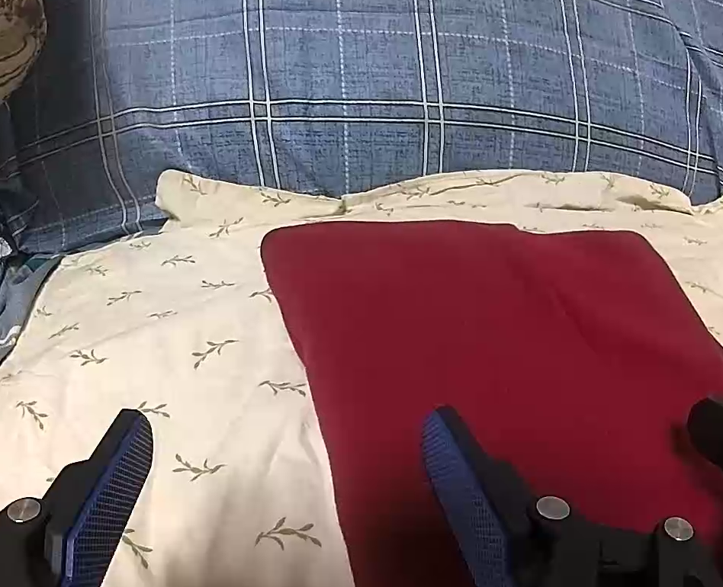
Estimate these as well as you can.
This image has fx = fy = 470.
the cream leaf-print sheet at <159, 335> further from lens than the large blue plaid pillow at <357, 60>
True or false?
False
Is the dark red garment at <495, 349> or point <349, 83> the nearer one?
The dark red garment at <495, 349>
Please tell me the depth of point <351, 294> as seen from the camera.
Approx. 7.5 inches
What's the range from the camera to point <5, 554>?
Approx. 2.0 inches
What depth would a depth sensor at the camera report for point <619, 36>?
Approx. 15.1 inches
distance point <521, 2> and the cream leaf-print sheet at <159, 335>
Approx. 17.0 inches
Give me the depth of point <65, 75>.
Approx. 13.6 inches
